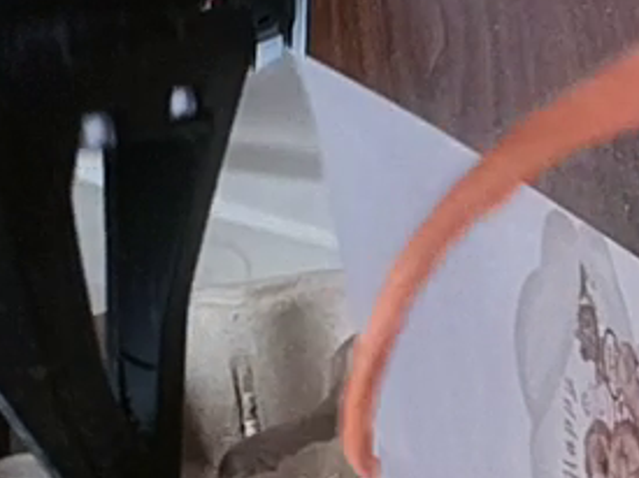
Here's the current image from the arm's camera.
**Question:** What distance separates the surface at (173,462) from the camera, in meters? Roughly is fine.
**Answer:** About 0.11 m

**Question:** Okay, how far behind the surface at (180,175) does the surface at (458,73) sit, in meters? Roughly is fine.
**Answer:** About 0.33 m

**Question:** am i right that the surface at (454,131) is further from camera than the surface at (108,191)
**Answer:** Yep

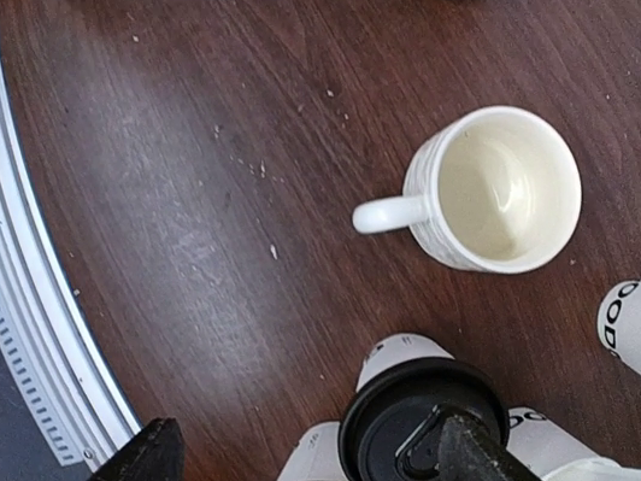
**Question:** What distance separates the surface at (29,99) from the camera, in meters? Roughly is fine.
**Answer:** About 0.31 m

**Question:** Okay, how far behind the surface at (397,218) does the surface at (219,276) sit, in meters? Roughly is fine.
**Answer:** About 0.09 m

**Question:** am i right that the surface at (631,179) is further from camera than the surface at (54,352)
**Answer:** Nope

